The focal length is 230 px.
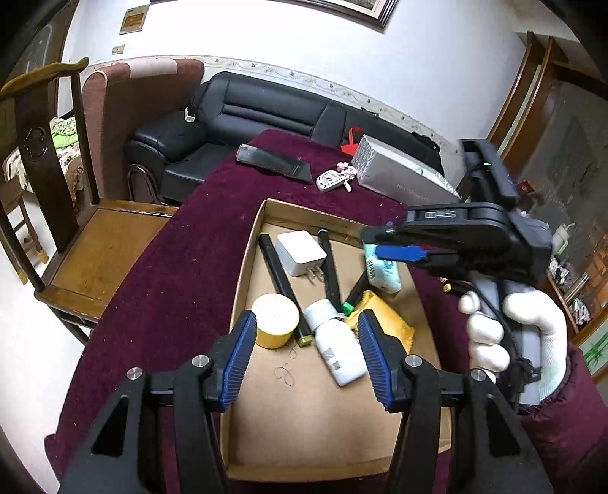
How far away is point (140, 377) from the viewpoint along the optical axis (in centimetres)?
6.1

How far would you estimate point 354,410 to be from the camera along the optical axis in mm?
169

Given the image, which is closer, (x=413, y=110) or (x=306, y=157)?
(x=306, y=157)

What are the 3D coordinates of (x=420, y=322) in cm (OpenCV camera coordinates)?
(13.2, 7.4, 23.5)

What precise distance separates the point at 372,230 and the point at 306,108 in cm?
133.7

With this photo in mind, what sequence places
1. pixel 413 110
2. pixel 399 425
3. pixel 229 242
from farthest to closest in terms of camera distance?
pixel 413 110, pixel 229 242, pixel 399 425

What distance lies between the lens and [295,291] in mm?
242

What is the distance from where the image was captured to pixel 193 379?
0.212 feet

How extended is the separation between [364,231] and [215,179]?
0.251 meters

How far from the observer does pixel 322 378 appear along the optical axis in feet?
0.601

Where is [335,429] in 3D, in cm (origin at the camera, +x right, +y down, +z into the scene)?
(2.5, 14.2, 15.1)

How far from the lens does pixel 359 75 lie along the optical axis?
120.3cm

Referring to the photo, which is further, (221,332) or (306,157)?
(306,157)

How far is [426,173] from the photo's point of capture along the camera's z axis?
627 millimetres

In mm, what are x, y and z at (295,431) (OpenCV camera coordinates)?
(-7, 134, 143)

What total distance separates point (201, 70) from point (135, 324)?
1.728m

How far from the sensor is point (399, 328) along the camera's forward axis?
0.723 feet

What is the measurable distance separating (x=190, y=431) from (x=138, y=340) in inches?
5.67

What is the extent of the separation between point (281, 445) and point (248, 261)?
0.554ft

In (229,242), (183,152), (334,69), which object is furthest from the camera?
(334,69)

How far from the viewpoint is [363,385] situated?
18.9 cm

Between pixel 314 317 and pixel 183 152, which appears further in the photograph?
pixel 183 152

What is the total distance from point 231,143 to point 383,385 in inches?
56.51
